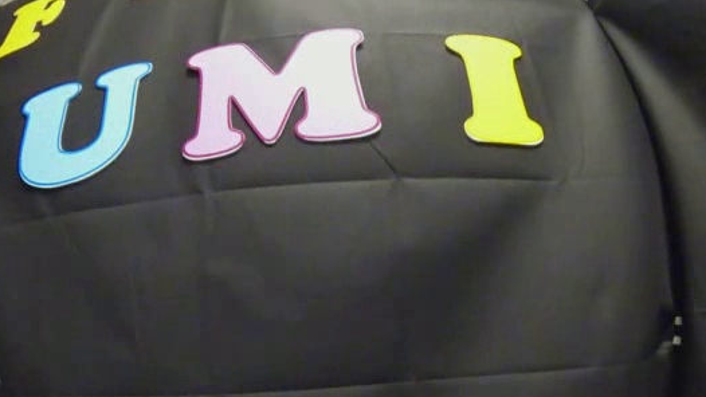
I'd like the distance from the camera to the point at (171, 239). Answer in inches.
About 28.9 in
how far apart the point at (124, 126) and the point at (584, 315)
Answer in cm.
About 98.3 cm
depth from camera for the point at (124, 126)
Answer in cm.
About 81.9 cm
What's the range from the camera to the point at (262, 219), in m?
About 0.748 m
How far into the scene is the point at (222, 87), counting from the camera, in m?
About 0.849 m
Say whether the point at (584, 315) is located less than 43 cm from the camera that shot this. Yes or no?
No
